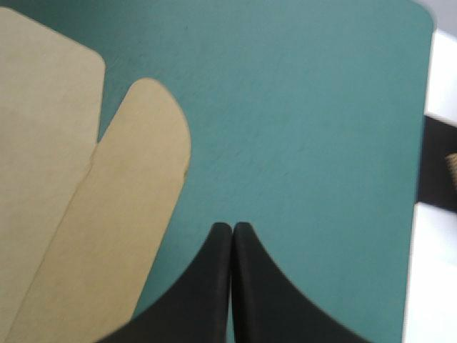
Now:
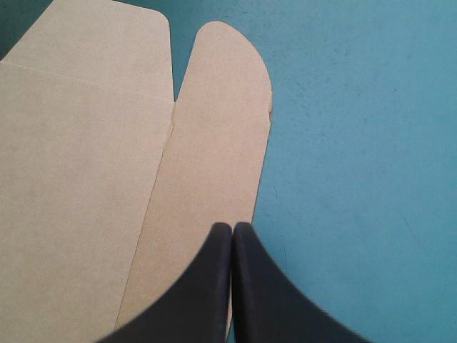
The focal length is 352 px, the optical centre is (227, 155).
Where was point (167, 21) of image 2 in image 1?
[104, 64]
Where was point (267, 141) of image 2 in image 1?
[177, 196]
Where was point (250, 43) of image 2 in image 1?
[179, 104]
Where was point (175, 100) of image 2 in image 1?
[97, 142]
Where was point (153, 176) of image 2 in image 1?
[62, 214]
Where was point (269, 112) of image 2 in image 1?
[184, 172]
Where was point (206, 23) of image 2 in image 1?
[142, 78]
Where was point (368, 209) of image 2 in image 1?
hidden
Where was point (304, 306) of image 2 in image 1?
on the gripper
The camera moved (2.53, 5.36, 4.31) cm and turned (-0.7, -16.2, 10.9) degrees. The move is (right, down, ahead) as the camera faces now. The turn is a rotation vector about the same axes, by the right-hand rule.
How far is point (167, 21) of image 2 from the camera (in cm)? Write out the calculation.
Match in image 1: (104, 64)
Lens distortion: small
Corrected for the turn = (104, 64) rotated by (0.7, 16.2, -10.9) degrees = (193, 79)
Shift in y = 79 - 21 = 58 px
Pixels from centre = 79 - 155 = -76 px
Depth = (focal length × move down - pixels from centre × move ahead) / shift = (352 × 5.36 - (-76) × 4.31) / 58 = (1886.72 - (-327.56)) / 58 = 2214.28 / 58 = 38.2 cm
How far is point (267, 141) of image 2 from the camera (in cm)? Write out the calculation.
Match in image 1: (177, 196)
Lens distortion: small
Corrected for the turn = (177, 196) rotated by (0.7, 16.2, -10.9) degrees = (285, 191)
Shift in y = 191 - 141 = 50 px
Pixels from centre = 191 - 155 = 36 px
Depth = (focal length × move down - pixels from centre × move ahead) / shift = (352 × 5.36 - 36 × 4.31) / 50 = (1886.72 - 155.16) / 50 = 1731.56 / 50 = 34.6 cm
